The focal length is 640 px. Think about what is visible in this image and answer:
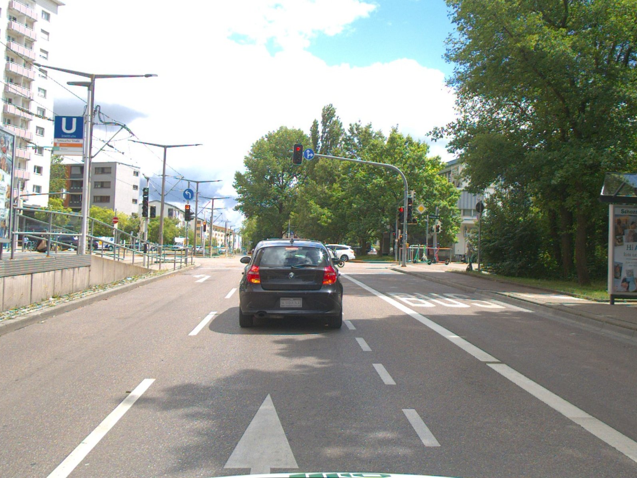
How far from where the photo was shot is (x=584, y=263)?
25133mm

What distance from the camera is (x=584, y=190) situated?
70.7 ft

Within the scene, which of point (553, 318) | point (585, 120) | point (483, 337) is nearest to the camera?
point (483, 337)

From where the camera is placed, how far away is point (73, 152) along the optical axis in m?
15.4

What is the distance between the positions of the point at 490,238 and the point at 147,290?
15.7 meters

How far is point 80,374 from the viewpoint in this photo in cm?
694

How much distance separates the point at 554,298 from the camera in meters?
15.5

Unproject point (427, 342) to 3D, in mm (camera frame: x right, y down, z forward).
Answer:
(1586, 1439, 9387)

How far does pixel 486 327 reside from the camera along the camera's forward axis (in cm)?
1123

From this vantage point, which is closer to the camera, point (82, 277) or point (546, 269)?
point (82, 277)

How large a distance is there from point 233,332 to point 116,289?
7.22 meters

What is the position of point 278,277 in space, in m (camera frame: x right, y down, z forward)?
(-0.63, 0.58, 10.04)

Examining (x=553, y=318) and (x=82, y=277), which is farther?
(x=82, y=277)

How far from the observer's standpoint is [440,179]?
67505 millimetres

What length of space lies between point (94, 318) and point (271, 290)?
3722 mm

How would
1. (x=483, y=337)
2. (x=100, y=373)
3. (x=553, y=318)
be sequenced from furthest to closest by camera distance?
(x=553, y=318) → (x=483, y=337) → (x=100, y=373)

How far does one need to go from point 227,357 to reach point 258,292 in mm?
2316

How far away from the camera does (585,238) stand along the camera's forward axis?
987 inches

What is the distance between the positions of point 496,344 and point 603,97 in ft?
41.5

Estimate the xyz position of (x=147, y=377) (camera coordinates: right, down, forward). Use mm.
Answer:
(-1832, 1410, 6867)

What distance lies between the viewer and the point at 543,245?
30.2 meters

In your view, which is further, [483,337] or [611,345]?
[483,337]

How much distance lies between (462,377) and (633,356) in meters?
2.91
